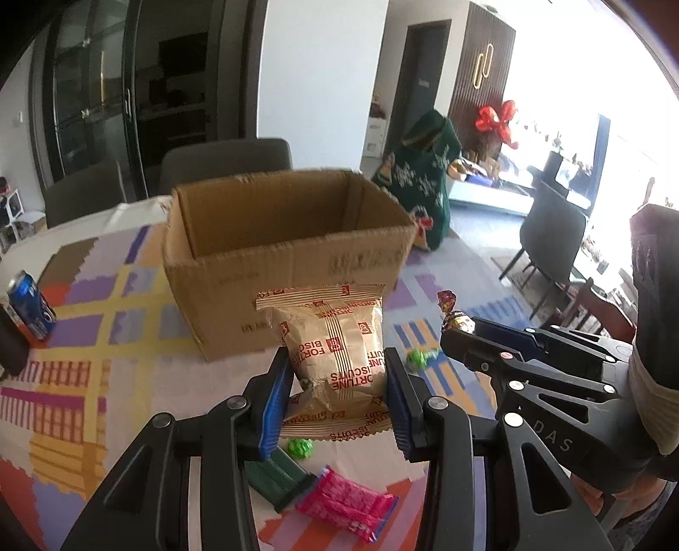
Work out how far the gold biscuit bag at (335, 352) is from the dark green packet at (278, 479). [m] Answer in a sentence.
distance from the gold biscuit bag at (335, 352) to the dark green packet at (278, 479) is roughly 0.164 meters
For this photo, is the dark green packet at (278, 479) or the point at (481, 449) closer to the camera? Answer in a sentence.
Of the two, the dark green packet at (278, 479) and the point at (481, 449), the one nearest the camera is the point at (481, 449).
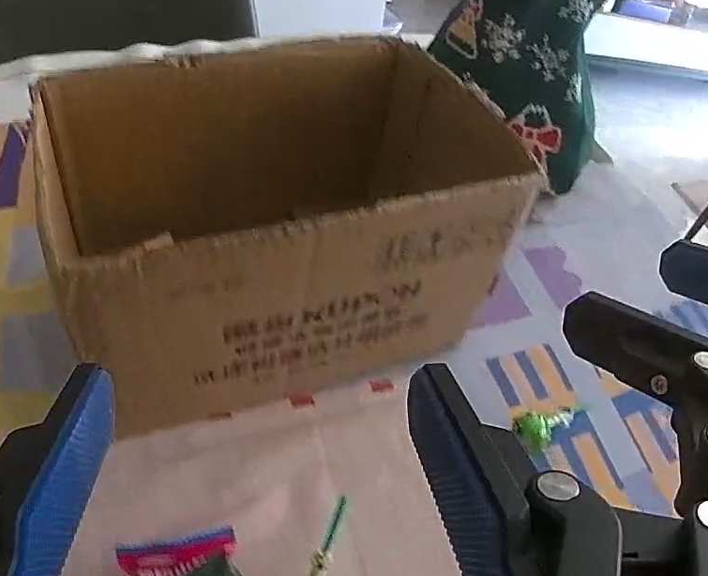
Work out how far the point at (555, 321) is from the cardboard box at (268, 236). [m] Answer in a sentence.
distance from the point at (555, 321) to the cardboard box at (268, 236) is roughly 0.268 meters
For this photo, is the cardboard box at (268, 236) or the point at (555, 321) closer to the camera? Answer in a sentence.
Of the two, the cardboard box at (268, 236) and the point at (555, 321), the one nearest the camera is the cardboard box at (268, 236).
